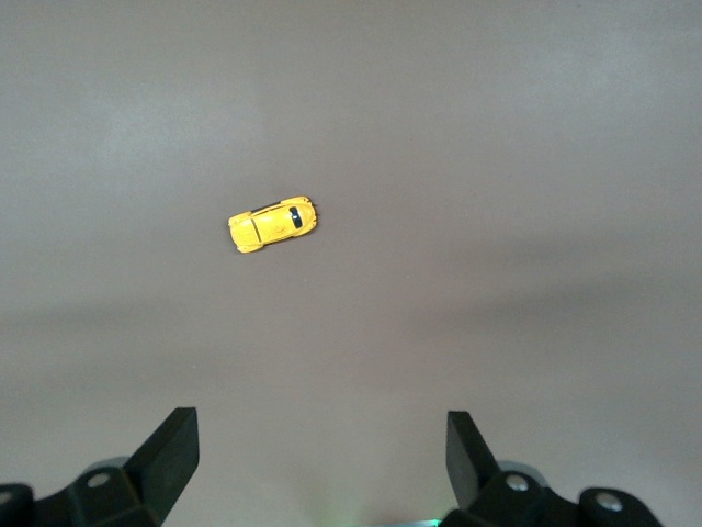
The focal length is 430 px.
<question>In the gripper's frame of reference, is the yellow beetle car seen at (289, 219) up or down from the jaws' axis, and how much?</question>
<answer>up: 0.074 metres</answer>
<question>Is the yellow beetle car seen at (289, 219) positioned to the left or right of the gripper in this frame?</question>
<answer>left</answer>
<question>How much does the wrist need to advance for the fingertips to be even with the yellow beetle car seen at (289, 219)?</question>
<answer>0.345 metres</answer>
